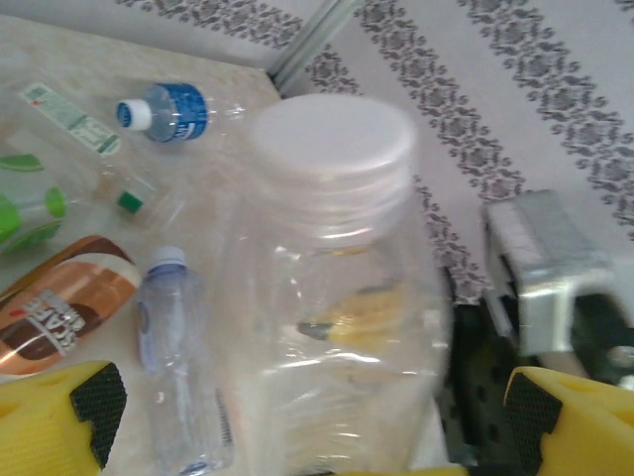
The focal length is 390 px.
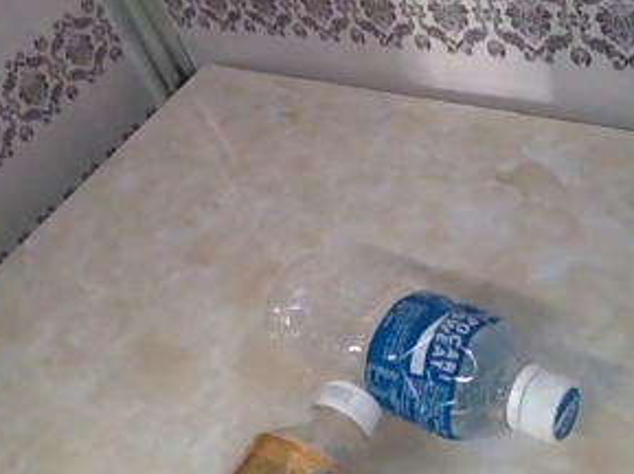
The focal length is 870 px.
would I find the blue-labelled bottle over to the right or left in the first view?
left
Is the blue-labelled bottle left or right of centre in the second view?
right
